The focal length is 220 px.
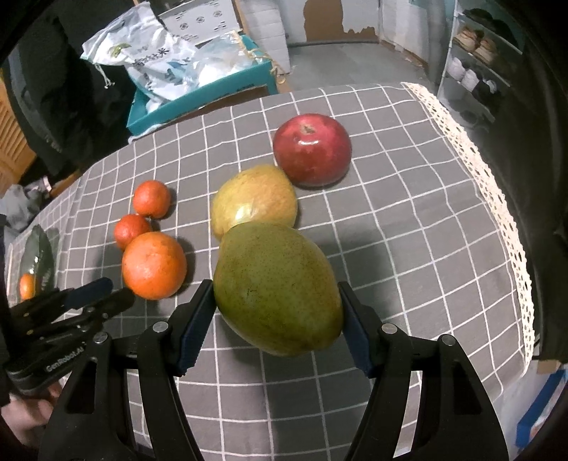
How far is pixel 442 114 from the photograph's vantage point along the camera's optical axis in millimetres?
187

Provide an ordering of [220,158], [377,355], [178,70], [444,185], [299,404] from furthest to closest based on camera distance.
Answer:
[178,70] → [220,158] → [444,185] → [299,404] → [377,355]

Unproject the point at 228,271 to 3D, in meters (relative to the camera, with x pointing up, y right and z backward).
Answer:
(-0.017, -0.019, -0.090)

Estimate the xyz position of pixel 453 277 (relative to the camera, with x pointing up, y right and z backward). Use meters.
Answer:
(-0.042, 0.157, -0.142)

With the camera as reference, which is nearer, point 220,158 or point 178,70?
point 220,158

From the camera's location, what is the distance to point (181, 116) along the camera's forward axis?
40.0cm

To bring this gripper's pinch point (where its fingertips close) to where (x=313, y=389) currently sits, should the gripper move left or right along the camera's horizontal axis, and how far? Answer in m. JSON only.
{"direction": "right", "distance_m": 0.029}

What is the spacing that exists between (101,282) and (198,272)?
0.107m

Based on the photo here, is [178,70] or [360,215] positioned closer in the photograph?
[360,215]

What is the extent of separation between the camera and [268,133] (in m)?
0.242

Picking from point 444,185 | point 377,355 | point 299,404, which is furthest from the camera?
point 444,185

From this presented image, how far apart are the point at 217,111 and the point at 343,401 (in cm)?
34.2

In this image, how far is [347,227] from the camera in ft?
0.623

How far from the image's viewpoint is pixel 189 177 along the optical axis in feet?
0.812

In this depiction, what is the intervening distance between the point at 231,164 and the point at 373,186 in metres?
0.157

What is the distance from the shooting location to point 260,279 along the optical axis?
0.268 ft

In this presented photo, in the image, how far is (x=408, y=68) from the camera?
0.865 m

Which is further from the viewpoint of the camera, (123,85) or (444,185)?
(123,85)

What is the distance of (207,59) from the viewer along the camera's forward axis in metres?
0.366

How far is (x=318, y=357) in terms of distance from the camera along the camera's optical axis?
0.147 meters

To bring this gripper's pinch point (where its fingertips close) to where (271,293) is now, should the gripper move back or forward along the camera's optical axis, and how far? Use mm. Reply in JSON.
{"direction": "back", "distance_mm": 49}

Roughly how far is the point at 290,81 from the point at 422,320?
112.4cm

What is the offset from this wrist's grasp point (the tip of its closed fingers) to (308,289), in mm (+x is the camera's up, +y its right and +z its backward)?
(13, 12, 47)

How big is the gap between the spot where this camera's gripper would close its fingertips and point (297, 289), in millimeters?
51

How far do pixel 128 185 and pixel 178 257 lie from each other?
0.589 ft

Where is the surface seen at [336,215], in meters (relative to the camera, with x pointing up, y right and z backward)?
(0.013, 0.057, -0.197)

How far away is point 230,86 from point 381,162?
353 millimetres
